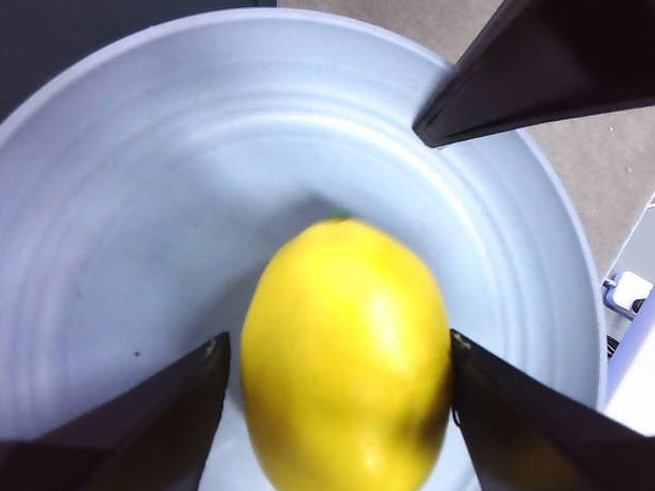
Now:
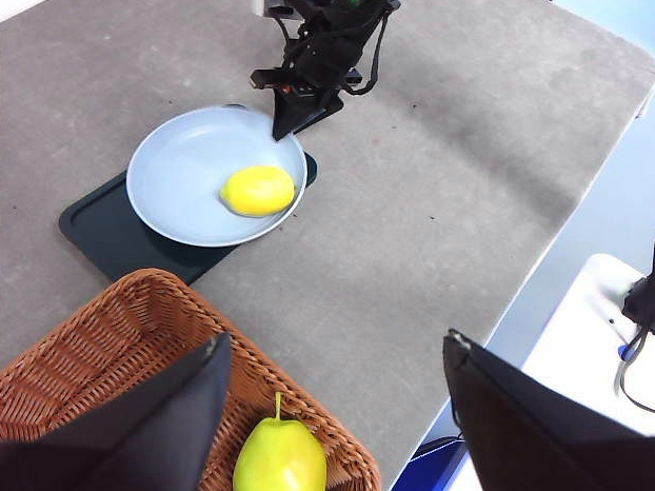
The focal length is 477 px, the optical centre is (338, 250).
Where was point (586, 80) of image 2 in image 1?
out of view
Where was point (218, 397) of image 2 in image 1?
on the gripper
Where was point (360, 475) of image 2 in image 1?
out of view
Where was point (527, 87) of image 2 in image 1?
out of view
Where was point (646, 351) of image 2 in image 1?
out of view
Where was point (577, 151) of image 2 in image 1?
out of view
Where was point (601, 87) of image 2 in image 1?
out of view
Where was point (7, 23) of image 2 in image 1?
out of view
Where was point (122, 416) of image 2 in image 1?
on the gripper
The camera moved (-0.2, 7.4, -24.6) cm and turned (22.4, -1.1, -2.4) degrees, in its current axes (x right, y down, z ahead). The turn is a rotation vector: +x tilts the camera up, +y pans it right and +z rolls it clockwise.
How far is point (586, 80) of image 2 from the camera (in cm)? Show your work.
In image 1: out of view, so can't triangulate
Depth by eye ≈ 74.1 cm
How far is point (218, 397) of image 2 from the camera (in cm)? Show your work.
In image 1: it moves with the camera, so can't triangulate
Depth by eye ≈ 11.8 cm
